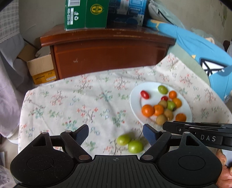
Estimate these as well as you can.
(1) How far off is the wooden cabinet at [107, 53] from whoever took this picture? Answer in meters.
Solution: 0.33
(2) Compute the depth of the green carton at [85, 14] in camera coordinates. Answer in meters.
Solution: 0.20
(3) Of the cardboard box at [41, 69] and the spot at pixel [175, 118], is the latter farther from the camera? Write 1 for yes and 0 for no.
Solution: 0
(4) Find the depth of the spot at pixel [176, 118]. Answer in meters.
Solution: 0.26
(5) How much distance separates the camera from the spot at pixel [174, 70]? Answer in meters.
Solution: 0.41
